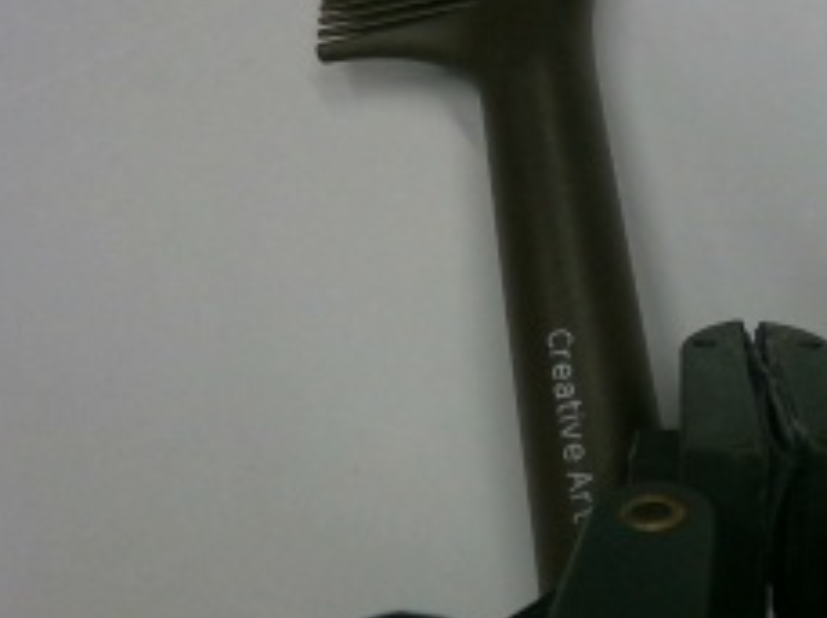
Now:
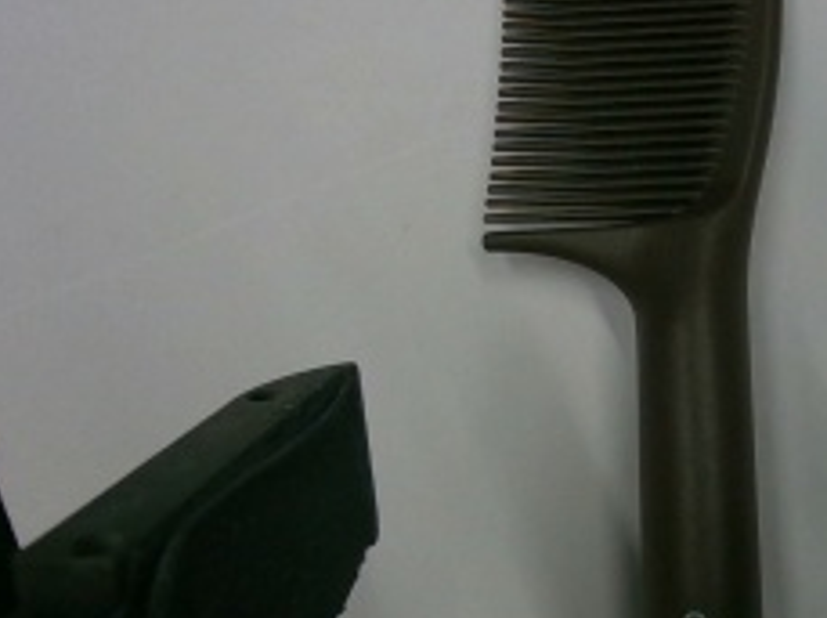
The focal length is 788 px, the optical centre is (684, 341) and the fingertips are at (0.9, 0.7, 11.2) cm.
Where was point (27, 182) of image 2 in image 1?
out of view
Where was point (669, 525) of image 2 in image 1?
[527, 257]
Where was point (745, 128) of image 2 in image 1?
out of view
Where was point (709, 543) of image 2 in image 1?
[567, 260]
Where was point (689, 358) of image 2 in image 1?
[530, 95]
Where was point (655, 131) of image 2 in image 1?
out of view
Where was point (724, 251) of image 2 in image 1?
[563, 13]
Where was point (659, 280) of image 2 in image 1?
[497, 47]
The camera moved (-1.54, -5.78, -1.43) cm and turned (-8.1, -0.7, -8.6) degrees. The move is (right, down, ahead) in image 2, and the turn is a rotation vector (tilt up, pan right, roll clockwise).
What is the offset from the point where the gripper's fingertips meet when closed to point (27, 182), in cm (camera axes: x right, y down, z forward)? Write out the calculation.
Match in image 1: out of view, so can't triangulate
Depth ≈ 14.2 cm
Right of the camera ≈ -12.0 cm
Down from the camera ≈ -2.9 cm
From the fingertips = (right, down, depth) - fingertips = (-12.0, -2.9, 14.2) - (0.9, 0.7, 11.2) = (-12.9, -3.6, 3.0) cm
Would closing now pinch that exact spot? no
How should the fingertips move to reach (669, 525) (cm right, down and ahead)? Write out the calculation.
Match in image 1: (527, 257)
Lens distortion: small
Corrected for the turn = (527, 257) rotated by (8.1, 0.7, 8.6) degrees = (556, 120)
Parallax in y = 120 - 525 = -405 px
Pixels from centre = 120 - 341 = -221 px
Depth = (focal length * move down - pixels from centre * move ahead) / parallax = (788 * (-5.78) - (-221) * (-1.43)) / (-405) = (-4554.64 - 316.03) / (-405) = -4870.67 / (-405) = 12.0 cm
Right of the camera = (x - centre x) * depth / focal length = (669 - 684) * 12.0 / 788 = -0.2 cm
Down from the camera = (y - centre y) * depth / focal length = (525 - 341) * 12.0 / 788 = 2.8 cm
From the fingertips = (right, down, depth) - fingertips = (-0.2, 2.8, 12.0) - (0.9, 0.7, 11.2) = (-1.1, 2.1, 0.8) cm
Would closing now pinch that exact spot? no
